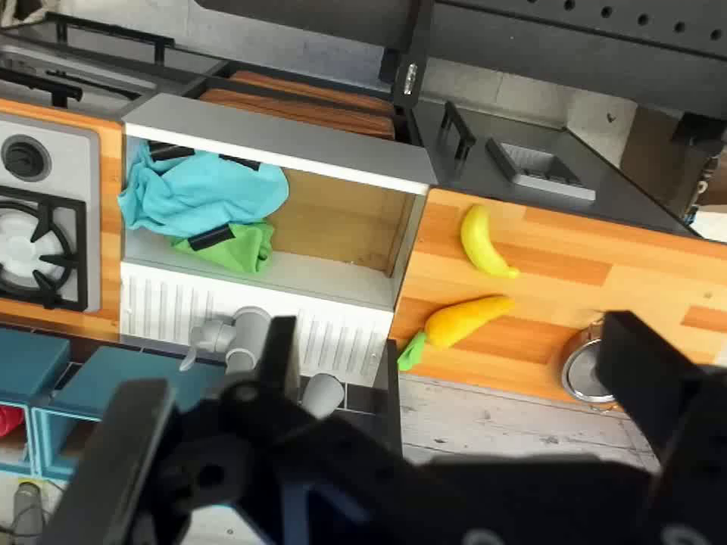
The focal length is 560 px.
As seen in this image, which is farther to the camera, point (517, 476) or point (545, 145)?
point (545, 145)

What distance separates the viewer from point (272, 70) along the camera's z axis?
43.48 inches

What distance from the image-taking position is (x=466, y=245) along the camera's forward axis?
2.085ft

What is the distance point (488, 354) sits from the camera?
0.712 metres

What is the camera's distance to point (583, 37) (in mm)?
452

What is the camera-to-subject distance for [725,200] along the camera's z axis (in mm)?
833

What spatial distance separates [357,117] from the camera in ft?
2.908

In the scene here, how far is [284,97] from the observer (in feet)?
3.006

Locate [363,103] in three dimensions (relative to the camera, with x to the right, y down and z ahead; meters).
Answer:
(0.000, -0.302, 0.993)

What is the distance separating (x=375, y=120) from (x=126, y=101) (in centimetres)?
37.3

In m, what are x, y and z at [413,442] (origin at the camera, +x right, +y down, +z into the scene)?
(0.057, 0.197, 0.642)

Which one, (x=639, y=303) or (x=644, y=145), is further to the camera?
(x=644, y=145)

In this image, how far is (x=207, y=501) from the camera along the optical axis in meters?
0.115

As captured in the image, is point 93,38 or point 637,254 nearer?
point 637,254

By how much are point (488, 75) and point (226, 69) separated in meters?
0.523

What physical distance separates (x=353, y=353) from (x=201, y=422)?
24.37 inches

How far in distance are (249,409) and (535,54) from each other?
1.436 ft

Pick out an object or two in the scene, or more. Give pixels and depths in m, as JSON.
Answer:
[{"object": "banana", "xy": [480, 244], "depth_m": 0.628}, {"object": "wooden counter", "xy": [660, 279], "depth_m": 0.654}]
